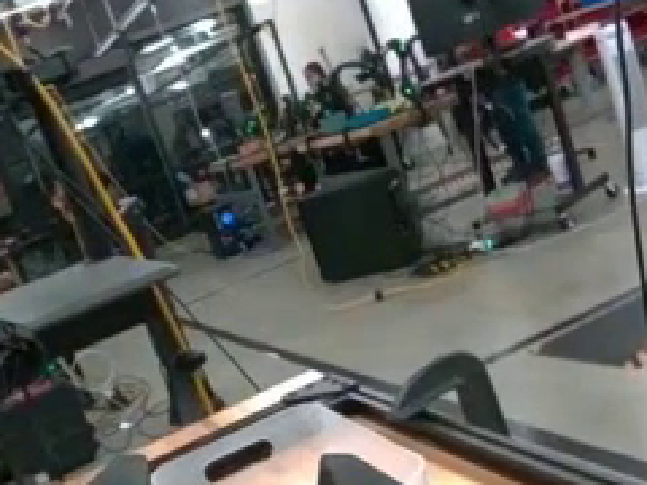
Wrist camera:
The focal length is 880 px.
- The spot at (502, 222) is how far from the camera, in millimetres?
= 4406
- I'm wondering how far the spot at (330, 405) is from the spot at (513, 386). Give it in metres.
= 2.010
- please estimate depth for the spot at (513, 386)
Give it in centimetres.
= 275.9
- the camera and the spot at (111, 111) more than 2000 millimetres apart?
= yep
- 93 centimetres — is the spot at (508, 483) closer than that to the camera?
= yep
